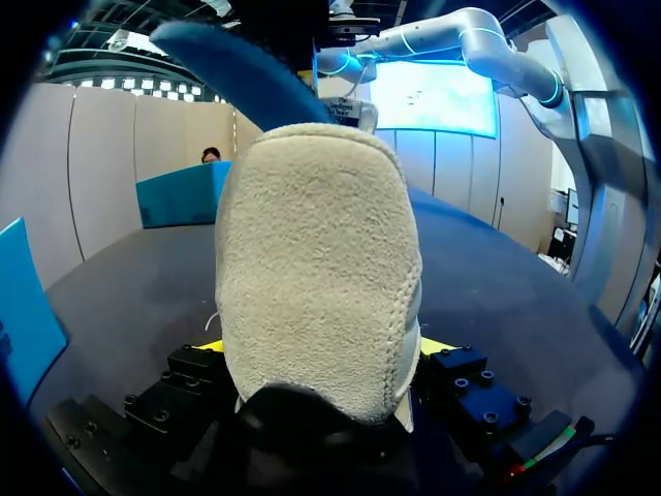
Input: Tell me if pixel column 196, row 307 is farther away than pixel column 463, row 123.
Output: No.
Input: Say whether pixel column 157, row 343 sits closer to the lens than pixel column 460, row 292 does.
Output: Yes.
Input: Could you work out the distance between pixel column 515, row 250 and pixel column 157, row 343?
Output: 0.506 m.
Input: how far away is pixel column 411, row 98 from the camera in this shot
Output: 1.327 m.
Input: Could you tell me how far apart pixel column 460, row 292 and pixel column 422, row 295 really are?
Output: 0.043 m.
Input: What distance is there between pixel column 463, row 123 and pixel column 411, row 98?
Output: 0.454 m.
Input: camera to pixel column 515, row 250 distance pls
Output: 0.283 m.
Input: So how far away from us is pixel column 422, row 295 in this picture?
Output: 0.193 m.
